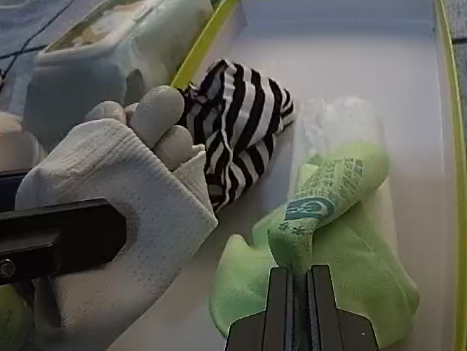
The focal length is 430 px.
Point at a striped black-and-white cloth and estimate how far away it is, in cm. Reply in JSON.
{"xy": [238, 110], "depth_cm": 20.3}
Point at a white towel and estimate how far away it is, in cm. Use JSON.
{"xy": [85, 309], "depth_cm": 11.2}
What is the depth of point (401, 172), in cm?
21.5
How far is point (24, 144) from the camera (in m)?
0.193
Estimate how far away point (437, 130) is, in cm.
22.9
